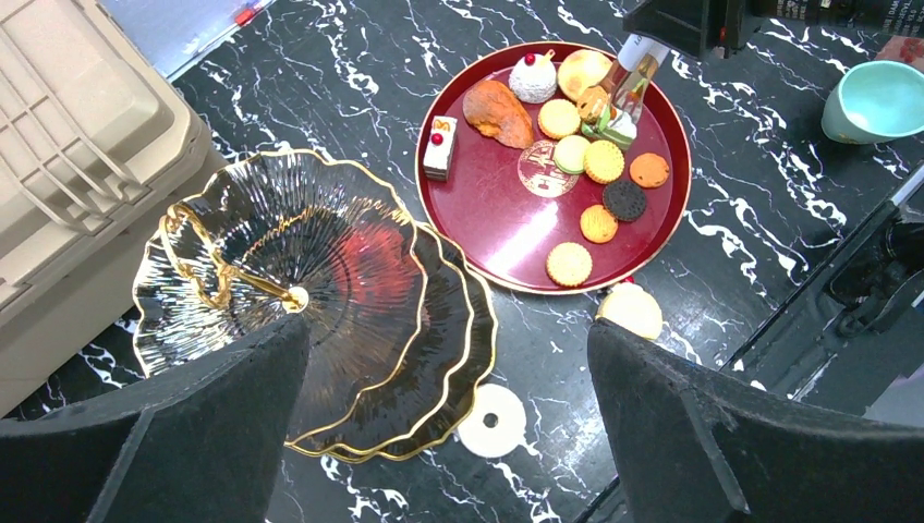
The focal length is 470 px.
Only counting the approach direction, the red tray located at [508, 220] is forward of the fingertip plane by 29.7 cm.
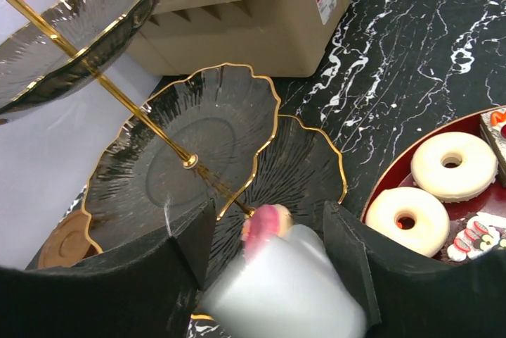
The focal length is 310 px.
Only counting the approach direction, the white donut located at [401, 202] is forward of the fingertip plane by 7.0 cm.
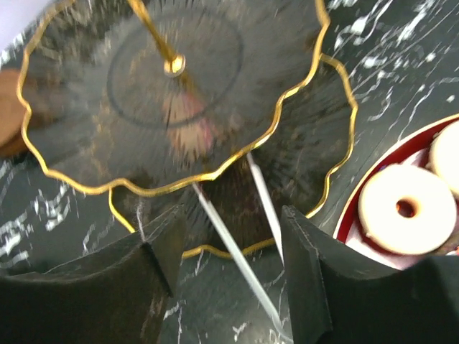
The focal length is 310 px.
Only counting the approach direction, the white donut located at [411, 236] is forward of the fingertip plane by 2.7 cm.
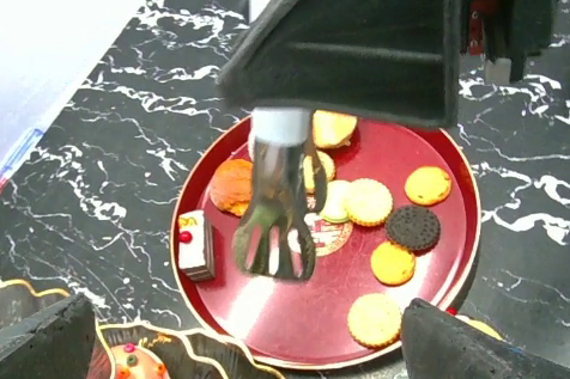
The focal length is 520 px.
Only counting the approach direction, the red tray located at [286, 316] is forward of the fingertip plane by 18.0 cm.
